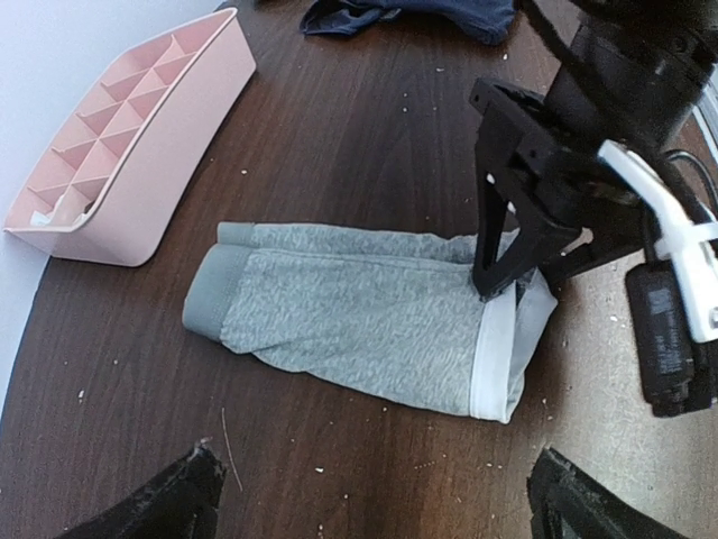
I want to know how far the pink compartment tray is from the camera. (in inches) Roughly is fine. 14
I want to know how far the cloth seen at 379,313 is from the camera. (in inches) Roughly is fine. 8
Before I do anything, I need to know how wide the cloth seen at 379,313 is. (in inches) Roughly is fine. 4
